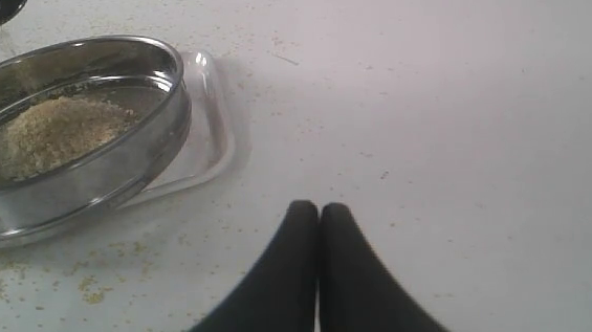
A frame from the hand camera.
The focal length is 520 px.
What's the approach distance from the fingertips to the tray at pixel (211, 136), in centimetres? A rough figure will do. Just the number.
27
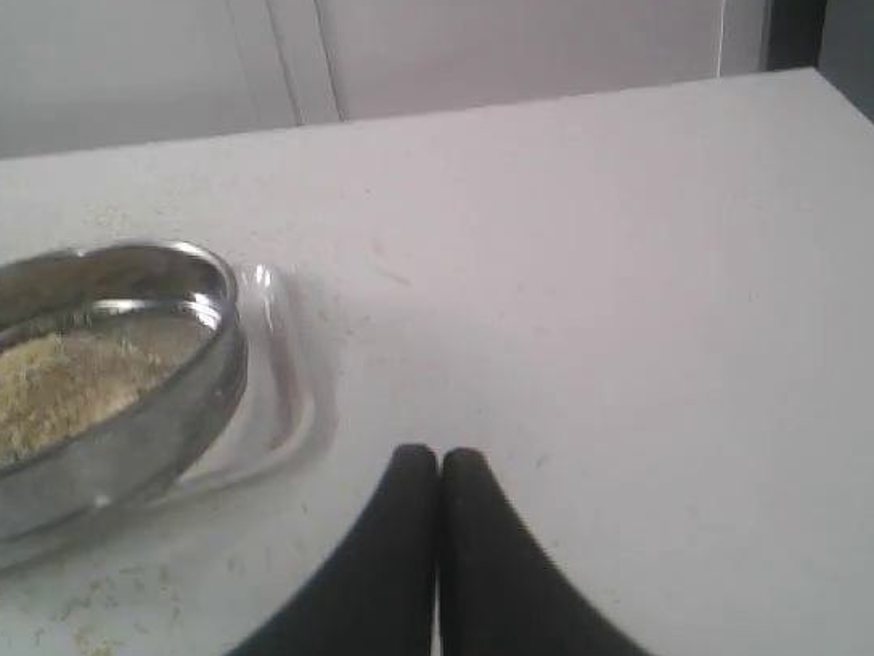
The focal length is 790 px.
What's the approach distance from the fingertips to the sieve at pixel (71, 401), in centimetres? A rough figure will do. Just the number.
26
